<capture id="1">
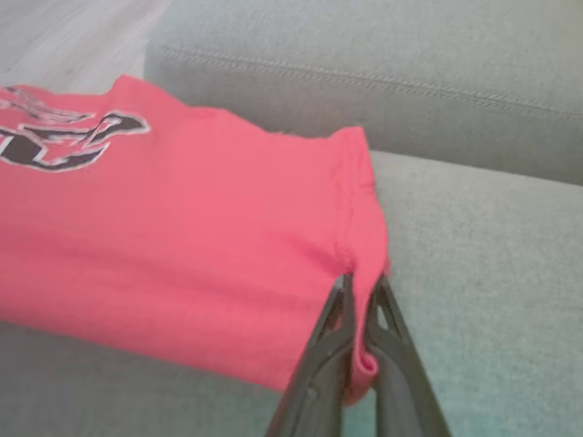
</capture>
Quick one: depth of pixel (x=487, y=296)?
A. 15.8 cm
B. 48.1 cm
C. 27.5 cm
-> A
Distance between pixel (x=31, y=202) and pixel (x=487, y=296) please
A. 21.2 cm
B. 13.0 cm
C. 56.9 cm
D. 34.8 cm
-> A
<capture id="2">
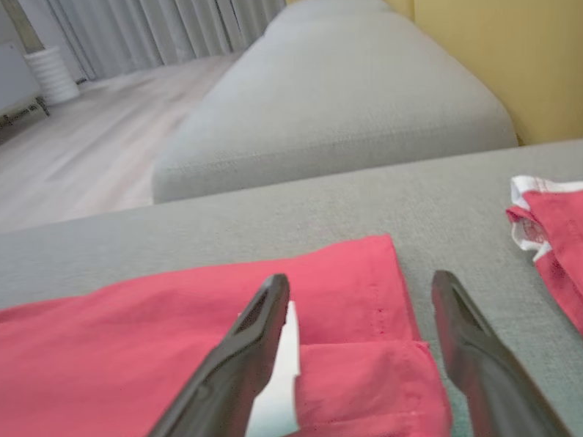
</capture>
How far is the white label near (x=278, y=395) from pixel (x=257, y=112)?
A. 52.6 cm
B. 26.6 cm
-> A
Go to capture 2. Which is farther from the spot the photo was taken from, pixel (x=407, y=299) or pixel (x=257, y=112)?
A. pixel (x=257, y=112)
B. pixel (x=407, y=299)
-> A
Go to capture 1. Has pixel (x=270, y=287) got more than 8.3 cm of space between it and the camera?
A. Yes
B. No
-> A
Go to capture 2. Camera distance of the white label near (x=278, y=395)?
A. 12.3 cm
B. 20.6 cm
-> A
